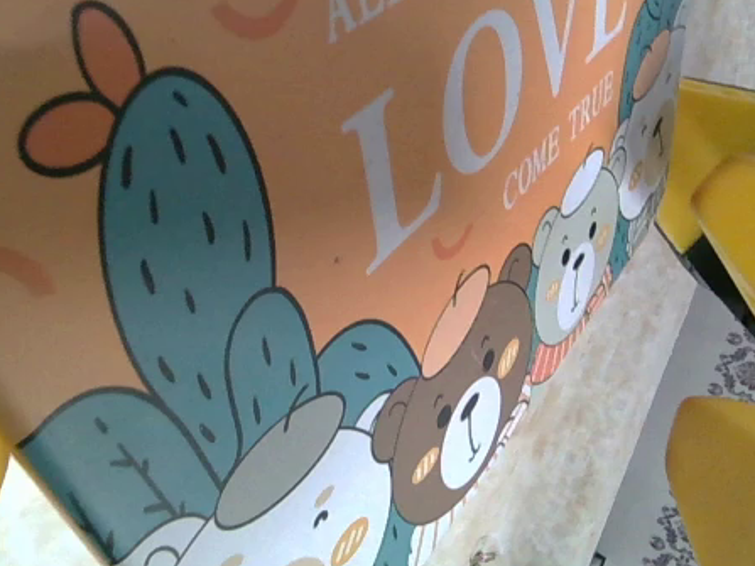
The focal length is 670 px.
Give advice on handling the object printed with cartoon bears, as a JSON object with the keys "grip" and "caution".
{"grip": "hold gently by opposite edges or sides", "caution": "avoid squeezing hard or scratching the printed surface"}
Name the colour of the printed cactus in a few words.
Teal with dark markings
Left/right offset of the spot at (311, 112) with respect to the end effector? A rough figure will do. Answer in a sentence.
Seen from the wrist camera, the spot at (311, 112) is offset from the fingertips by 3 millimeters left.
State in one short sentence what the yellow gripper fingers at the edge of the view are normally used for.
They are used to grasp and hold objects.
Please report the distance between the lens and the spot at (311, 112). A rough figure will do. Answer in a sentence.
Seen from the camera, the spot at (311, 112) lies at a depth of 78 millimeters.
